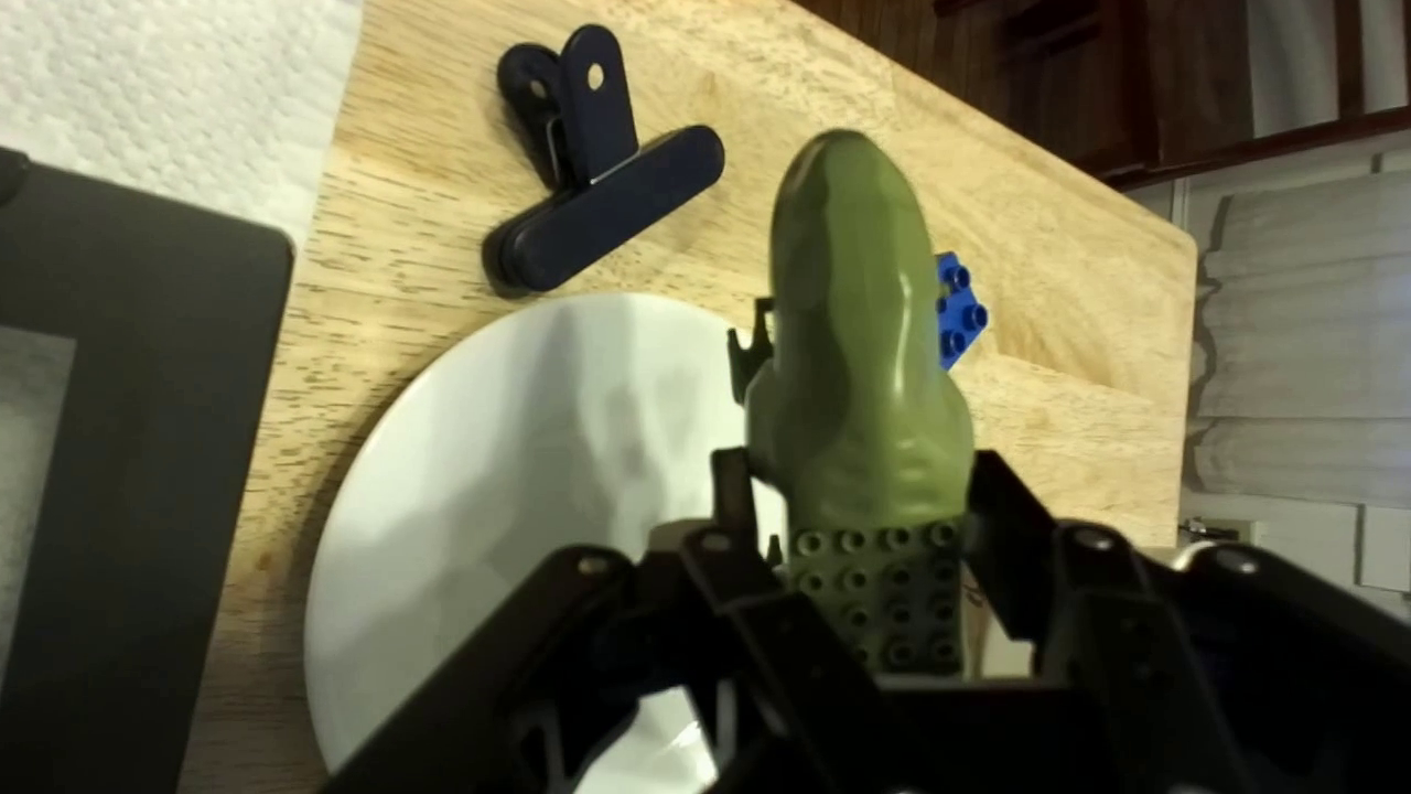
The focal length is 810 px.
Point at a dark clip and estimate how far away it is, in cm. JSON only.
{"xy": [606, 210], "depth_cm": 22.8}
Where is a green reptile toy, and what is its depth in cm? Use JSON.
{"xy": [859, 331], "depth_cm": 13.8}
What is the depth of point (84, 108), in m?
0.172
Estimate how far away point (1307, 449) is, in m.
1.696
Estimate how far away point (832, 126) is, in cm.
29.8
